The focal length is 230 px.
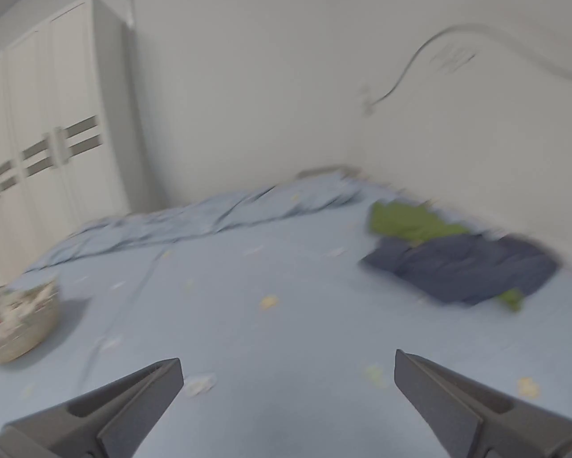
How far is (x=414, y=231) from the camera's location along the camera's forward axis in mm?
531

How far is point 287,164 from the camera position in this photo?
186.4 centimetres

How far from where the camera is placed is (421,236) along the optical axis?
1.664 ft

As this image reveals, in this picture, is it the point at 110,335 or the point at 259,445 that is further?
the point at 110,335

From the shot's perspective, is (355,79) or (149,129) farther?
(149,129)

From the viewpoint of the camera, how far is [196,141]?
167.6 cm

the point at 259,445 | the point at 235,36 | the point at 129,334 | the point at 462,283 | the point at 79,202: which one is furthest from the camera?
the point at 235,36

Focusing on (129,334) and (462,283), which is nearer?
(462,283)

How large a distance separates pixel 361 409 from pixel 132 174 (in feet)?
5.710

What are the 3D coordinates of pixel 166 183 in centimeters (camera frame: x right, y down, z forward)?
(-97.0, -38.1, 173.6)

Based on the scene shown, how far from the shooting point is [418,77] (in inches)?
30.98

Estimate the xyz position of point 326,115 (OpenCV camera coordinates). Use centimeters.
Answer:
(33.1, -93.3, 178.5)

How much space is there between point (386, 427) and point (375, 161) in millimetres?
1328

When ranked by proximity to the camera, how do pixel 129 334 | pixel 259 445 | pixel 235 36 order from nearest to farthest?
pixel 259 445, pixel 129 334, pixel 235 36

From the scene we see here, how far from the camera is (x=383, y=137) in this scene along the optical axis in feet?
3.806

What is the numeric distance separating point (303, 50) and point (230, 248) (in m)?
1.739

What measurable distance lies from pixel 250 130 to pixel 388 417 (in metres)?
1.854

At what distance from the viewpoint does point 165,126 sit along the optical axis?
158.6 cm

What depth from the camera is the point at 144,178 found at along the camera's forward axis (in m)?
1.568

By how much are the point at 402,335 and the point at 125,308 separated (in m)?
0.568

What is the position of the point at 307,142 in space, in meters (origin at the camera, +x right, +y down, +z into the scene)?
(0.178, -0.704, 1.833)

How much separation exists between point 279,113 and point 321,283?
1614mm

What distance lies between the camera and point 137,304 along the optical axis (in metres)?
0.455
